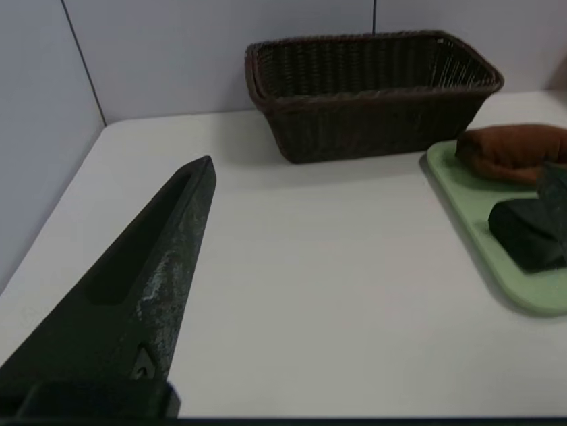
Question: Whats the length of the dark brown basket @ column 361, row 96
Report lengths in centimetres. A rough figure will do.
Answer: The maximum extent of the dark brown basket @ column 361, row 96 is roughly 28 cm.

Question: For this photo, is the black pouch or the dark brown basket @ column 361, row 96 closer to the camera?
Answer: Looking at the black pouch and the dark brown basket @ column 361, row 96, the camera sits closer to the black pouch.

